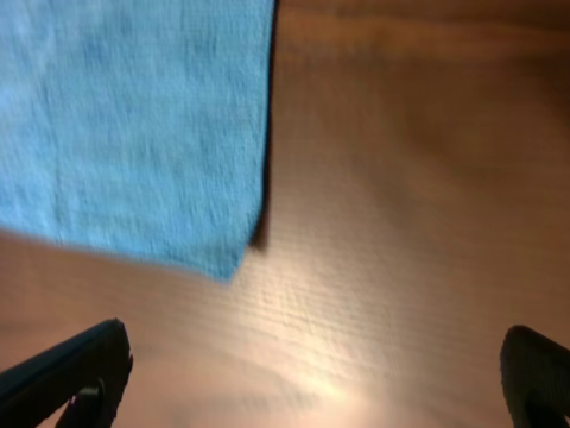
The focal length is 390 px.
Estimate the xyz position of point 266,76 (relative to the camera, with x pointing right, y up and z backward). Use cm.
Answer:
(-0.9, 6.9, -19.5)

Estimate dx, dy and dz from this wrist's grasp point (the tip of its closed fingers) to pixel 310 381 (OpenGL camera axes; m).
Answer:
(0.008, -0.059, -0.120)

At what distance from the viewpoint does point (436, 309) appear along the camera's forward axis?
0.18m

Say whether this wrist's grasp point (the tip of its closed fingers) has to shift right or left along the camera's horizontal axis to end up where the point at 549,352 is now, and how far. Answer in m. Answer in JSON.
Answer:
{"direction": "right", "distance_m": 0.047}

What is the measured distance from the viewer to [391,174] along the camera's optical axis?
0.18m

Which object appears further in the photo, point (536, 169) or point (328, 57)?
point (328, 57)

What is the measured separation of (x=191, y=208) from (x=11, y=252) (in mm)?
162

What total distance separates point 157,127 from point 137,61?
0.129ft

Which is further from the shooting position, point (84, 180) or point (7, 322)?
point (7, 322)

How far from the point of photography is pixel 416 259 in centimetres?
18.2

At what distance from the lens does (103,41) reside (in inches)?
9.10

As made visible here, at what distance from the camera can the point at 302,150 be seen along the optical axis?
0.20 meters

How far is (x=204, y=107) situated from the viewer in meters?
0.21

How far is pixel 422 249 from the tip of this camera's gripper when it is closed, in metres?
0.11

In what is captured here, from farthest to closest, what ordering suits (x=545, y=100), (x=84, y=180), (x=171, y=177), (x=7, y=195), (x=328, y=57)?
(x=7, y=195), (x=84, y=180), (x=171, y=177), (x=328, y=57), (x=545, y=100)

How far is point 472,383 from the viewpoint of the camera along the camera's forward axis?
0.18 meters

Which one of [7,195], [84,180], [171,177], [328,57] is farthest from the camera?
[7,195]

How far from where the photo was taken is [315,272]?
8.00 inches

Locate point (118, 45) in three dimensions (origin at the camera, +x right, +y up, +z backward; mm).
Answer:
(-96, 97, -228)

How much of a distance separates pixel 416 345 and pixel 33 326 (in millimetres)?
274

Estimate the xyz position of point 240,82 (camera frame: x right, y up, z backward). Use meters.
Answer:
(-0.023, 0.068, -0.202)

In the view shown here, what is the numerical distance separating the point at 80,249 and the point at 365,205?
0.637ft

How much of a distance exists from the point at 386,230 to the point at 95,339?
136 millimetres

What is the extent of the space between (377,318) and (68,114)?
0.735 ft

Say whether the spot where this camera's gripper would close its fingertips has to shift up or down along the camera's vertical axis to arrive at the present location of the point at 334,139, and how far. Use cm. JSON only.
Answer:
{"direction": "up", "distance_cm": 7.1}

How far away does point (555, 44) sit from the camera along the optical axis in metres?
0.15

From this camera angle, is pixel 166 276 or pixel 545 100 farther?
pixel 166 276
